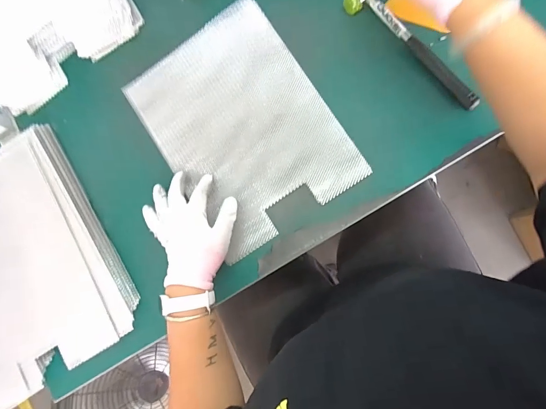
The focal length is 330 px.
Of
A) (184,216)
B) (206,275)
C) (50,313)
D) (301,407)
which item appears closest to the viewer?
(301,407)

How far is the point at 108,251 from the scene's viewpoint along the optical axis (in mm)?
534

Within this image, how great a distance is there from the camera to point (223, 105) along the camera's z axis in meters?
0.53

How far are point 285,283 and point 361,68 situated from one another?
0.40 meters

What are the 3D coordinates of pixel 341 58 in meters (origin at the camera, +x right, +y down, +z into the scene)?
(0.115, -0.241, 0.541)

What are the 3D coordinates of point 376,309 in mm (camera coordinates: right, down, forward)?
(96, 97, 291)

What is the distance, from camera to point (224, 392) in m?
0.41

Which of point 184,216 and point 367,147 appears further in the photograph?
point 367,147

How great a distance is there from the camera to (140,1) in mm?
571

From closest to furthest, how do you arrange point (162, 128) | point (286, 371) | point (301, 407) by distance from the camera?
1. point (301, 407)
2. point (286, 371)
3. point (162, 128)

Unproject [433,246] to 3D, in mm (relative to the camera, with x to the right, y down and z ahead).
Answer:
(289, 76, 558)

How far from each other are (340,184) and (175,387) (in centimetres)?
33.5

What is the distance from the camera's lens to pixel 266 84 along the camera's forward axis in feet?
1.68

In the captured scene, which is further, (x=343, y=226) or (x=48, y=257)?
(x=48, y=257)

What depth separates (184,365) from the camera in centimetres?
40.7

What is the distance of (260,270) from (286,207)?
3.94 inches

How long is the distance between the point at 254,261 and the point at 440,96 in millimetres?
365

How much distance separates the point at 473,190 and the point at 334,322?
1012 mm

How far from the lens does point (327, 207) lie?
0.47 metres

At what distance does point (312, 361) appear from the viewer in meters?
0.29

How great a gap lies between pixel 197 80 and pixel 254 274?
0.31 m

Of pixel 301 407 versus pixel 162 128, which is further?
pixel 162 128

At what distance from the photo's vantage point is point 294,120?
19.41 inches
